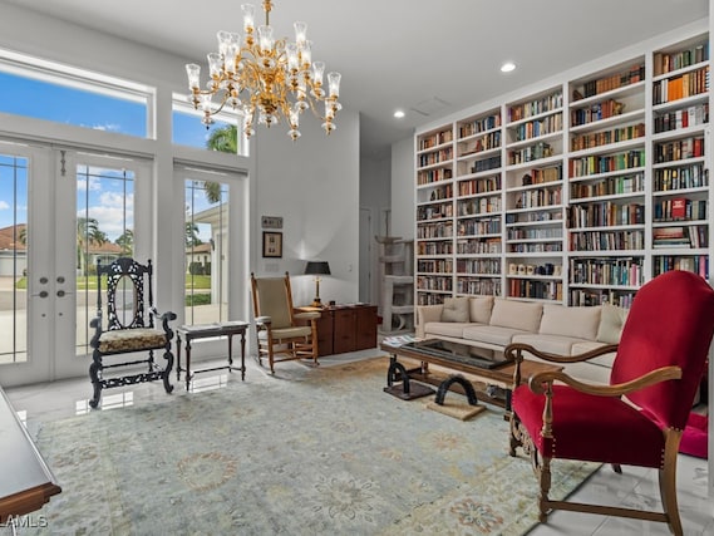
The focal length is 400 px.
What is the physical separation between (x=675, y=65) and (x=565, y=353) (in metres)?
3.03

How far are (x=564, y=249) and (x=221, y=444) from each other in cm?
421

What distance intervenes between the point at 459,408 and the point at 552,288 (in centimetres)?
252

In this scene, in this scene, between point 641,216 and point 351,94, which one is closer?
point 641,216

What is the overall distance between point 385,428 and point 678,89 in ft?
13.8

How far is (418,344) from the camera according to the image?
3631mm

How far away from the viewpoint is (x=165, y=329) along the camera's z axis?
3643 millimetres

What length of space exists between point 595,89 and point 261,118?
153 inches

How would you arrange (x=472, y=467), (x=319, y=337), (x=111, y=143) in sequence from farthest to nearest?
(x=319, y=337) > (x=111, y=143) > (x=472, y=467)

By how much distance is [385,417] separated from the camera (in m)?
3.07

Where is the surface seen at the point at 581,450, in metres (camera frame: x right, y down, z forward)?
(1.00, 0.81, 1.76)

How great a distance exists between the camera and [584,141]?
468 centimetres

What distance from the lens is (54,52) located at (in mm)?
3826

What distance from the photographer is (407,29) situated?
3.94m

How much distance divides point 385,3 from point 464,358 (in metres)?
3.14

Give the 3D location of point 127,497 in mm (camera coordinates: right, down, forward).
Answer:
(-1148, 1149, 2009)

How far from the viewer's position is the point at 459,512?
1.90m

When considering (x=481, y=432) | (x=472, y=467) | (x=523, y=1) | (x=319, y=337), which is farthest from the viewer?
(x=319, y=337)

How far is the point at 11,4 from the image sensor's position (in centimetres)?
362

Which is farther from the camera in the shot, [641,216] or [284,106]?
[641,216]

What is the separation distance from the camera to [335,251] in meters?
5.89

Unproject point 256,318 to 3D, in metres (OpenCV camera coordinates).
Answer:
(-1.11, 0.56, 4.42)
